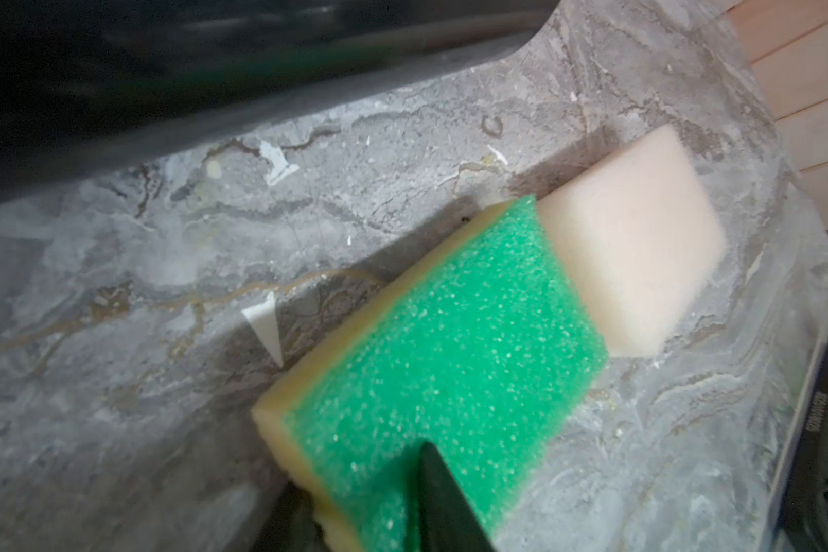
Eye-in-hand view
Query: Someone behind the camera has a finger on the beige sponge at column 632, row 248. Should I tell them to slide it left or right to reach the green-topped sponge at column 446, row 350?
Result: left
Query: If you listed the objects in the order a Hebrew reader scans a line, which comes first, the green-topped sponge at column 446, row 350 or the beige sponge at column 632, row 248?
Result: the beige sponge
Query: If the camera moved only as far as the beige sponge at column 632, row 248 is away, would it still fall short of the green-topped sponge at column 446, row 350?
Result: no
